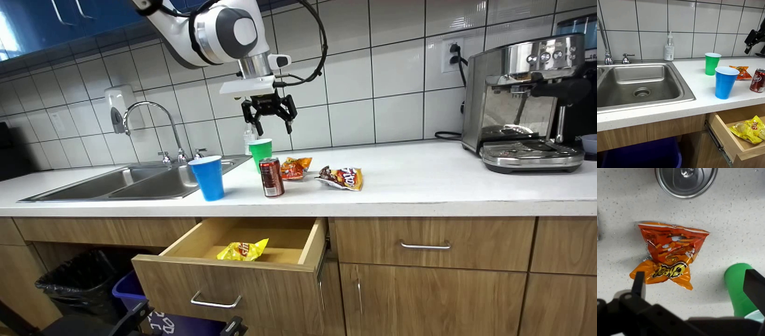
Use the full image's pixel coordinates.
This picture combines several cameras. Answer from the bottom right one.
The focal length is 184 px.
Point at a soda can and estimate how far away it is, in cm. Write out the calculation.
Pixel: (686, 180)
Edges: (658, 183), (712, 183)
Size in the image = 712 - 658 = 54 px
Real size ≈ 4.9 cm
Depth = focal length × real size / size in the image = 184 × 4.9 / 54 = 16.7 cm
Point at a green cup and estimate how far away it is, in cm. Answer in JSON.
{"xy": [738, 289], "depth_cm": 32.1}
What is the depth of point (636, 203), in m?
0.282
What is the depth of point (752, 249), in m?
0.344
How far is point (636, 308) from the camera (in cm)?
9.9
